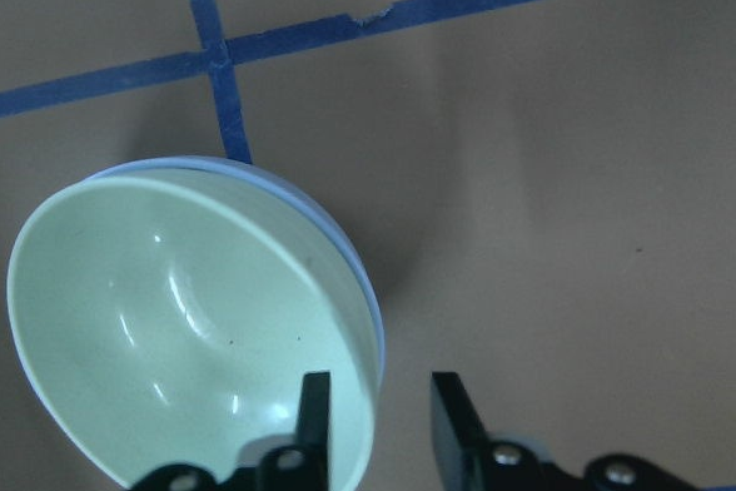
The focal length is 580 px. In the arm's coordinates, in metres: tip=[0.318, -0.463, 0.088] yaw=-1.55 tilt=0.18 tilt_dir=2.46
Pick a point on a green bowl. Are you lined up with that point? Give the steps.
Green bowl: pixel (172, 325)
Spot straight below the gripper: (385, 351)
Gap right in the image ≈ -0.092 m
Gap up in the image ≈ -0.015 m (as if seen from straight overhead; perspective puts the point's pixel above the landing spot)
Image right, in the arm's axes = (cos(yaw), sin(yaw)) = (cos(-1.55), sin(-1.55)) = (0.021, -1.000)
Image up, in the arm's axes = (-sin(yaw), cos(yaw)) = (1.000, 0.021)
Move = gap right · image right + gap up · image up = -0.092 · (0.021, -1.000) + (-0.015) · (1.000, 0.021) = (-0.017, 0.092) m
Goal = tip + move = (0.318, -0.463) + (-0.017, 0.092) = (0.301, -0.371) m
Length of the move = √((-0.017)² + 0.092²) = 0.094 m
Lined up (within 0.02 m)? 0.094 ≥ 0.02, so no
